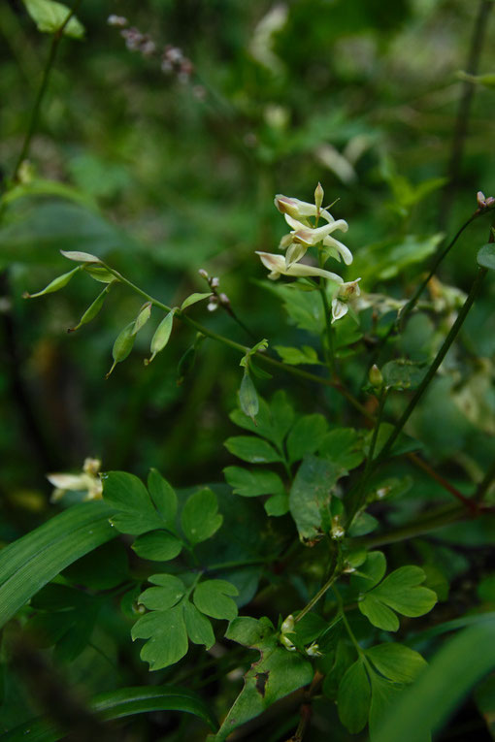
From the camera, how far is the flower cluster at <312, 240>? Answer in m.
0.137
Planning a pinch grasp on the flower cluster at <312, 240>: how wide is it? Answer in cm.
1.7
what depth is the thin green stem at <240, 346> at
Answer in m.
0.146
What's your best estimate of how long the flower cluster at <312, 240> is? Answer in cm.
2.5
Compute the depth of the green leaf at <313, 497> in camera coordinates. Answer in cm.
15.0
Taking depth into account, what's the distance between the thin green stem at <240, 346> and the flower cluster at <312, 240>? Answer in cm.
2.6
